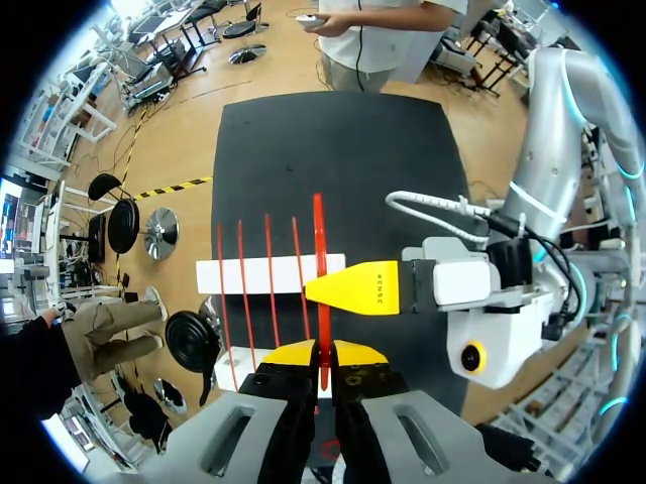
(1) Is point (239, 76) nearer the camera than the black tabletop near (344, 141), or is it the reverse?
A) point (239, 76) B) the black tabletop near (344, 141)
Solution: B)
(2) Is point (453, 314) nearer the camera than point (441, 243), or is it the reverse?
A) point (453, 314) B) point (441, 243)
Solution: B)
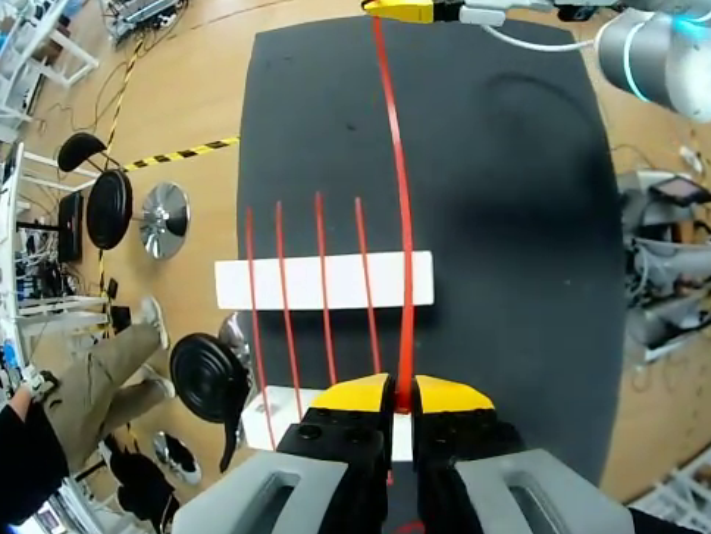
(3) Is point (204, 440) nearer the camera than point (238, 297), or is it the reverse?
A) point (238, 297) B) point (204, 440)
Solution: A)
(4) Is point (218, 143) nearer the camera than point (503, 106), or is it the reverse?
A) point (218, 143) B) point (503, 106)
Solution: B)
